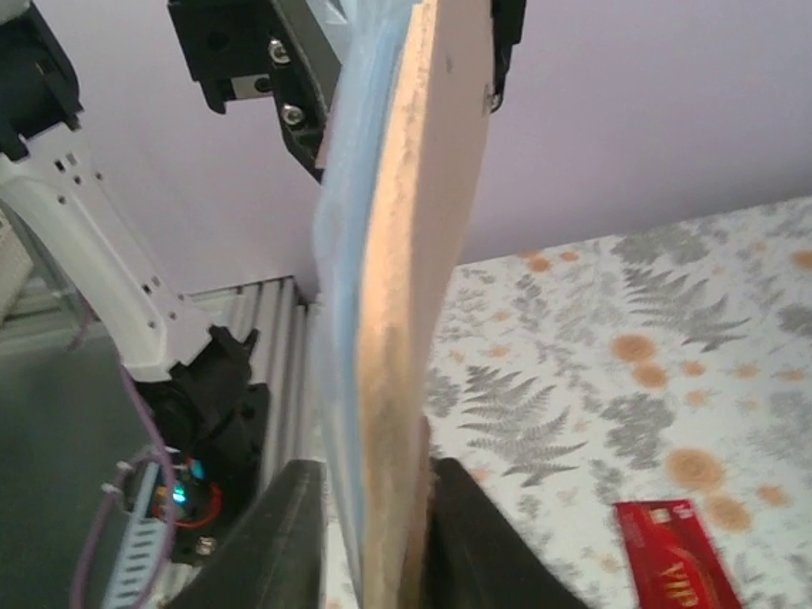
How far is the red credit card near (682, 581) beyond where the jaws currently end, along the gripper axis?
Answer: 21.7 cm
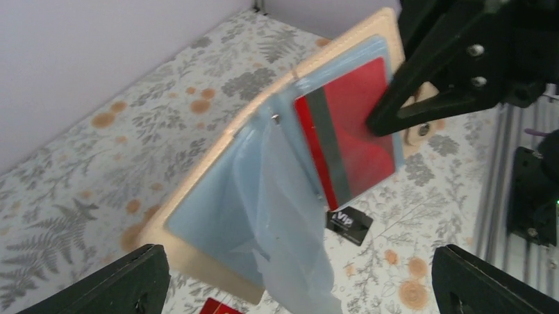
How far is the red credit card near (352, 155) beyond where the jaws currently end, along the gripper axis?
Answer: 8.9 cm
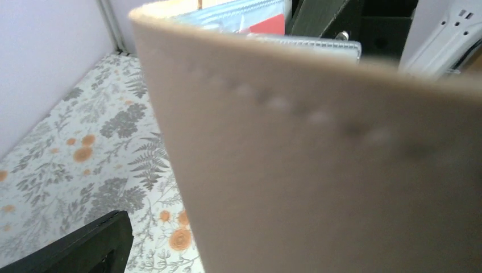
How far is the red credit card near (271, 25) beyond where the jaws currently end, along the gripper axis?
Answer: 5.6 cm
